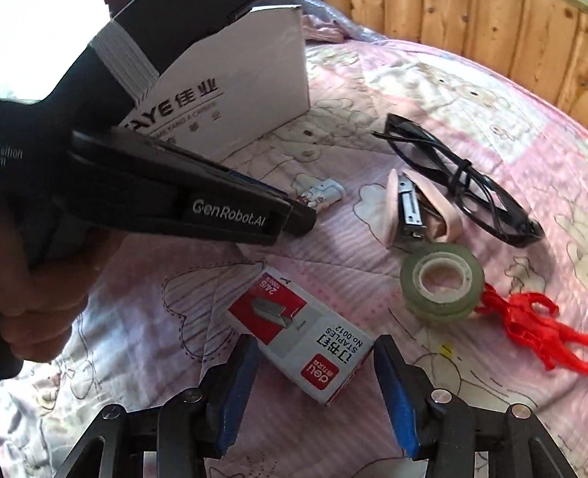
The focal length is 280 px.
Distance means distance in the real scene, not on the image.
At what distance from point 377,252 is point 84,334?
210 millimetres

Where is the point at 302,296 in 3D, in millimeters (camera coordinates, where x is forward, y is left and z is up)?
(137, -4, -28)

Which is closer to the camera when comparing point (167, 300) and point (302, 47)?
point (167, 300)

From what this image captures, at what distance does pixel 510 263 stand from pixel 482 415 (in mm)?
127

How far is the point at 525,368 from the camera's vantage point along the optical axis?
0.103 meters

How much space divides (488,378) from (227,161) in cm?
25.4

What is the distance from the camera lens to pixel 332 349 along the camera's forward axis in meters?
0.117

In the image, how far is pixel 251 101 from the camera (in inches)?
9.03

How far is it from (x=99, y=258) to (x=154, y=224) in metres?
0.050

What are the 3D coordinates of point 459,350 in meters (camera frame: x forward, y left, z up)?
(0.121, -0.086, -0.057)

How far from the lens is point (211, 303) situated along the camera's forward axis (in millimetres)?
159

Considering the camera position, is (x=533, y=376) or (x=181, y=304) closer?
(x=533, y=376)

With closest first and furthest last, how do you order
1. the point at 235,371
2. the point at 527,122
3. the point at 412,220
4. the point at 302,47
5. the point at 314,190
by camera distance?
the point at 235,371, the point at 412,220, the point at 314,190, the point at 302,47, the point at 527,122

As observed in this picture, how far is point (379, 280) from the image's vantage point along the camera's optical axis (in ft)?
0.505

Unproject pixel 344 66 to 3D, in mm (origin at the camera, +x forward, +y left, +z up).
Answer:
(372, -71, 265)

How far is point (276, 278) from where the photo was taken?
0.485ft

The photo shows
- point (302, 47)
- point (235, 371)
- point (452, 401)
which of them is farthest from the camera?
point (302, 47)

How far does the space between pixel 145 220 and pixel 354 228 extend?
0.137 m

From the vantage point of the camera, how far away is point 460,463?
0.042 metres

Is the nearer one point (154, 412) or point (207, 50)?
point (154, 412)

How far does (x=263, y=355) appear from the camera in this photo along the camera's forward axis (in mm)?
123

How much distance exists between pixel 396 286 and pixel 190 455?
0.133m

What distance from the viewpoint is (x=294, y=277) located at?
16.3 cm
